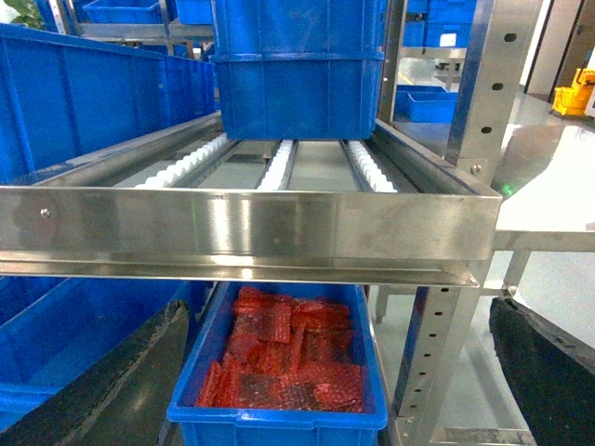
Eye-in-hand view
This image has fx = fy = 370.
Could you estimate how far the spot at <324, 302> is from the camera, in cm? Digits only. 98.4
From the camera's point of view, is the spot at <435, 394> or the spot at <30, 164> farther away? spot at <435, 394>
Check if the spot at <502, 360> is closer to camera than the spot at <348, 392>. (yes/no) Yes.
